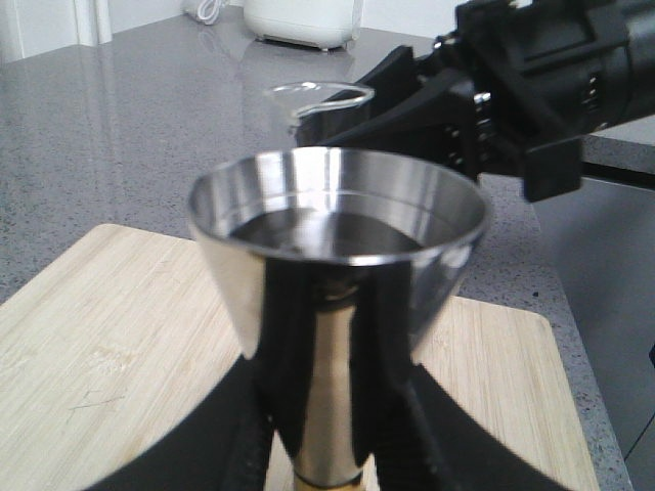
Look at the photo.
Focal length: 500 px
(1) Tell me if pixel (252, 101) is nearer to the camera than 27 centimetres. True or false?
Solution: false
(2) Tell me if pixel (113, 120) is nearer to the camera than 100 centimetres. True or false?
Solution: true
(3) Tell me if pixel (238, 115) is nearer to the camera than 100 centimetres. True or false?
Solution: true
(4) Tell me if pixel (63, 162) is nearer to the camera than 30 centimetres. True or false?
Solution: false
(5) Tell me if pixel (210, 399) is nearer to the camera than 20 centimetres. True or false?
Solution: true
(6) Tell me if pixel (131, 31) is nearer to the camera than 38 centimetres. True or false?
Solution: false
